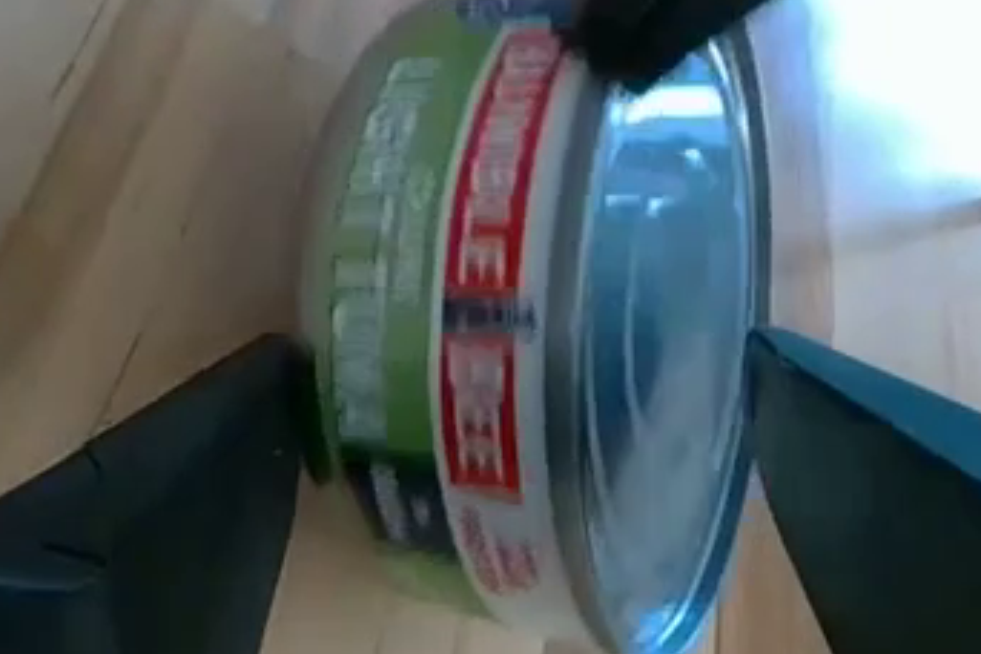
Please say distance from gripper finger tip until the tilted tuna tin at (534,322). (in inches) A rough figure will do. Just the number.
1
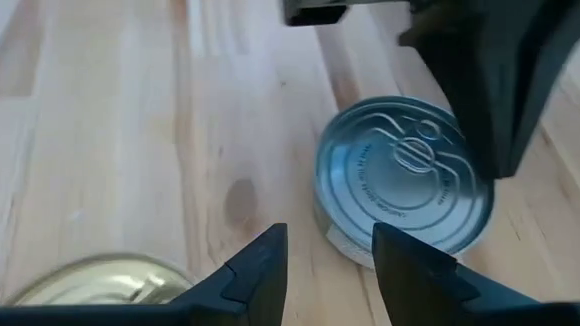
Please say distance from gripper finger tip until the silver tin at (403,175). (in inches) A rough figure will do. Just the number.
2
